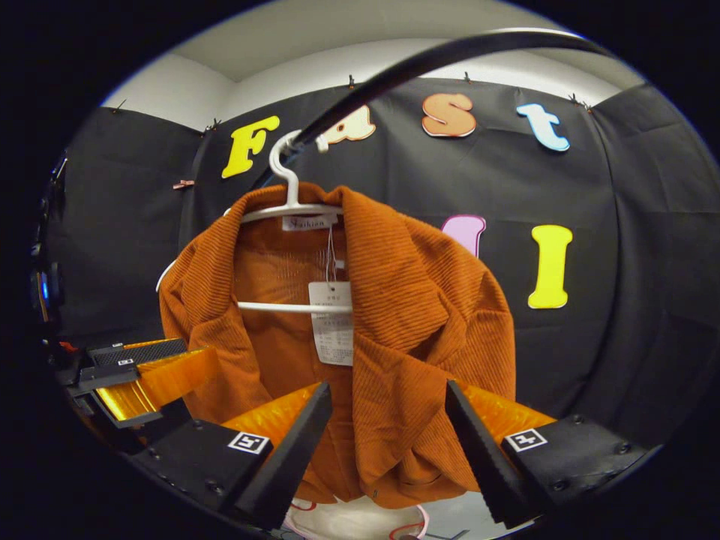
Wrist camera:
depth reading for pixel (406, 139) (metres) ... 0.692
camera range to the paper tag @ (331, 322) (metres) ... 0.214
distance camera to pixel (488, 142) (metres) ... 0.622
